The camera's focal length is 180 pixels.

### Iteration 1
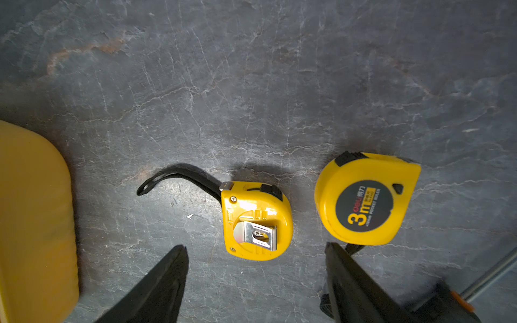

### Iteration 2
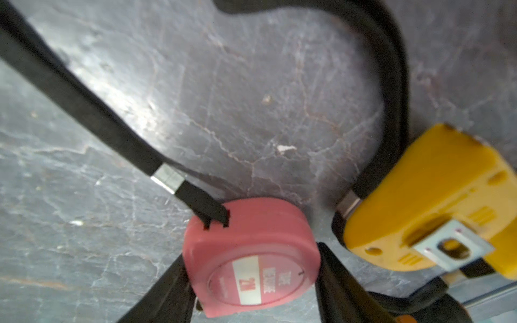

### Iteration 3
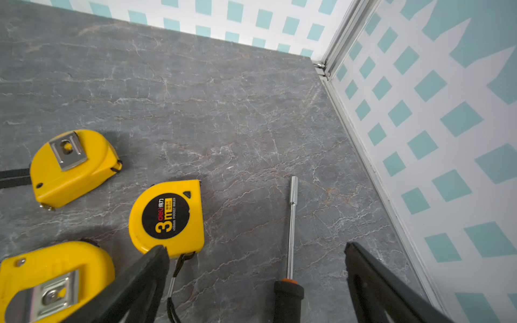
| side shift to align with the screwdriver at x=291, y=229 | 1.4in to the right |
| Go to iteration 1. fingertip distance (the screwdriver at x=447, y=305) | 6.4in |
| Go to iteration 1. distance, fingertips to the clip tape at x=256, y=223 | 1.6in |
